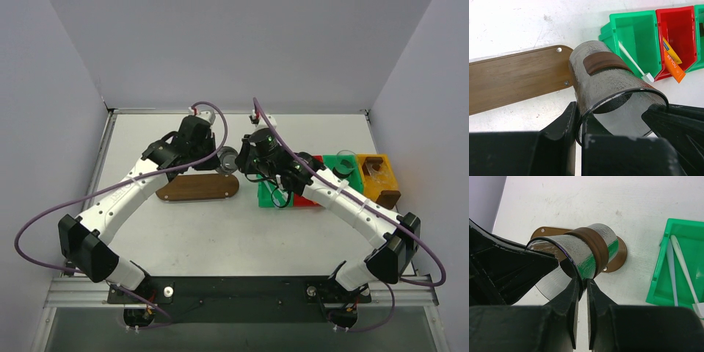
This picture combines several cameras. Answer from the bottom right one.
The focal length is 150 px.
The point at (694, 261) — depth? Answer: 32.1 cm.
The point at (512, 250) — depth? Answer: 14.0 cm.
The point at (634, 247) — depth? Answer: 37.4 cm.
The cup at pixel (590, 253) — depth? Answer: 15.6 cm.
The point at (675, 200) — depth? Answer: 34.8 cm.
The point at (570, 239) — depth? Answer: 14.9 cm.
